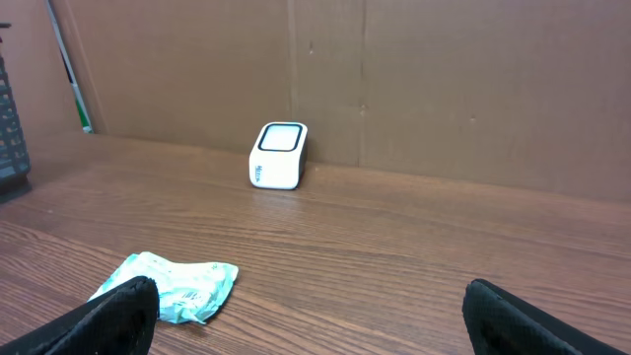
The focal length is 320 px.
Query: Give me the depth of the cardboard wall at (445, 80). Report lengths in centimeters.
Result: 53cm, roughly.
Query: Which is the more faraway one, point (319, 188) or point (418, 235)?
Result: That would be point (319, 188).
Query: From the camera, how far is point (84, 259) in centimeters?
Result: Point (84, 259) sits about 40cm away.
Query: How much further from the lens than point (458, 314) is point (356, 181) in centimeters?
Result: Approximately 28cm.
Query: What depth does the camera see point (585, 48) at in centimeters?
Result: Maybe 45cm.
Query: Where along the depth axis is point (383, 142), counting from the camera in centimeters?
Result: Depth: 62cm.
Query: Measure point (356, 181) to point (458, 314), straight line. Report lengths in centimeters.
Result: Estimated: 31cm.
